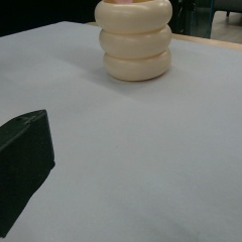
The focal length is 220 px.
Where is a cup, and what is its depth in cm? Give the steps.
Location: (135, 39)
Edge pixels: (100, 40), (169, 40)
Apparent span = 169 - 100 = 69 px
Physical span: about 9.4 cm
Distance = focal length * physical span / apparent span = 220 * 9.4 / 69 = 30.0 cm
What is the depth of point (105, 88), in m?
0.303
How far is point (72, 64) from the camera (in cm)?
38.3
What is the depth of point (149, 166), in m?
0.184
